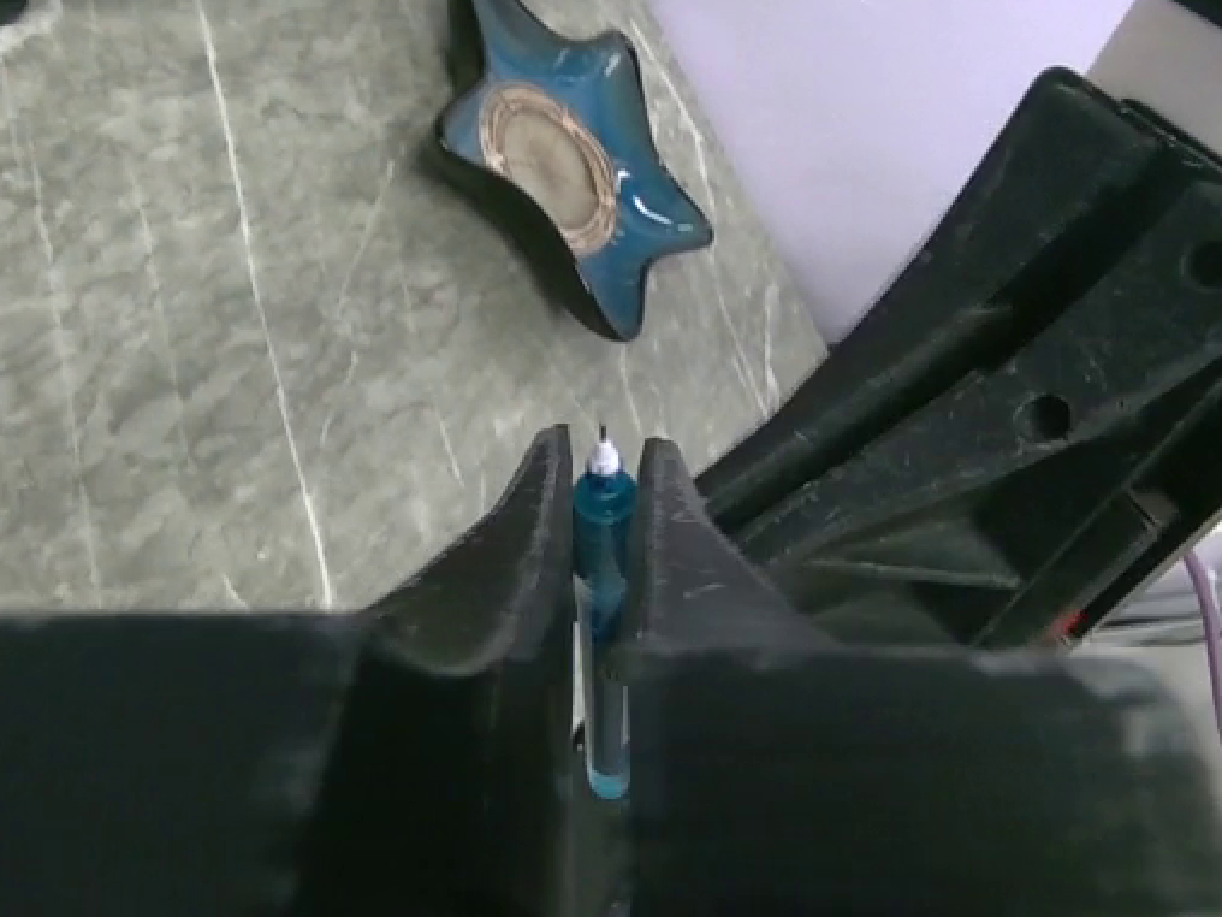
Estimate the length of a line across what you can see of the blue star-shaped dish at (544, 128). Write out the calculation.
Actual size: about 17.9 cm
Edge pixels: (451, 11), (668, 253)
Apparent size = sqrt((668 - 451)^2 + (253 - 11)^2) = 325 px
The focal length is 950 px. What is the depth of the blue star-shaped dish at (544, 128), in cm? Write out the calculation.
Distance = focal length * actual size / apparent size = 950 * 17.9 / 325 = 52.3 cm
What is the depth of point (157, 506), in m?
0.312
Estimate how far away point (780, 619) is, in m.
0.079
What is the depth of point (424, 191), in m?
0.462
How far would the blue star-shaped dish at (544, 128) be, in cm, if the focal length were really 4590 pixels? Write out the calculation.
Distance = focal length * actual size / apparent size = 4590 * 17.9 / 325 = 252.8 cm
